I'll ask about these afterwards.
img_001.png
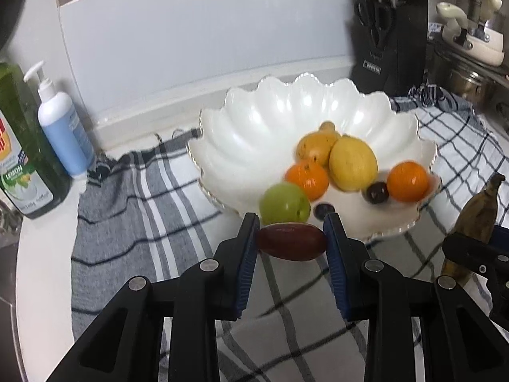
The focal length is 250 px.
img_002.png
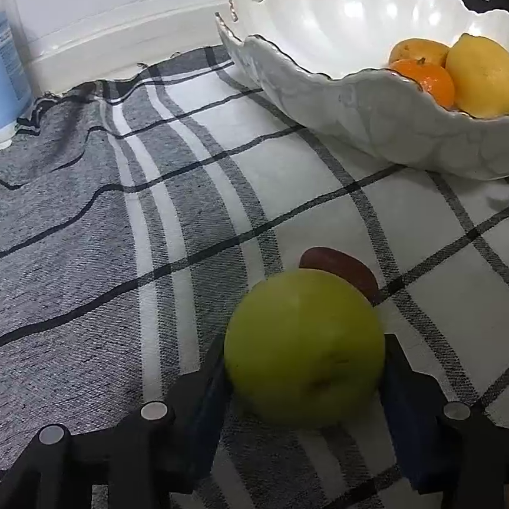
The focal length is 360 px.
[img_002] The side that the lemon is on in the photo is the right.
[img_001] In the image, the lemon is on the right.
